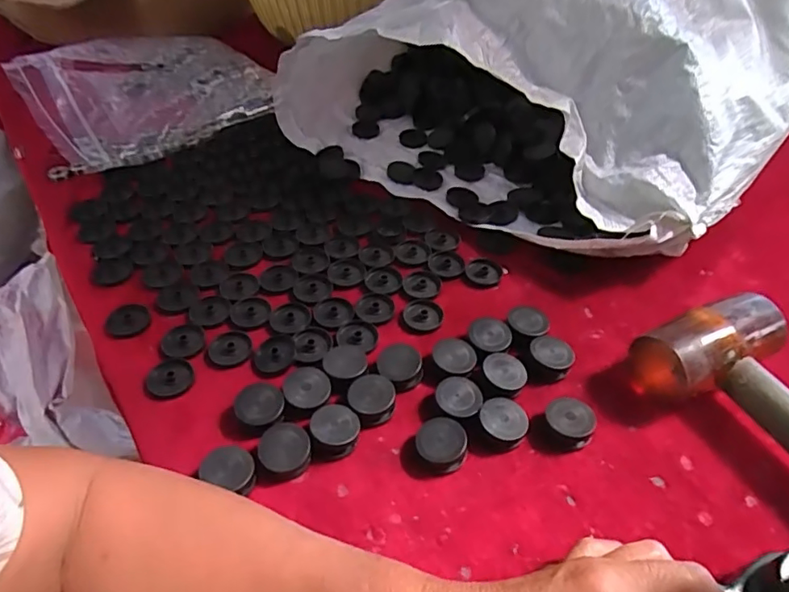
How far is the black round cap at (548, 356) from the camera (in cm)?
40.5
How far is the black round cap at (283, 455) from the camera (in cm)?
35.4
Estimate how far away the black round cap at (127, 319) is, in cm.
43.5
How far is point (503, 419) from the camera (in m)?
0.36
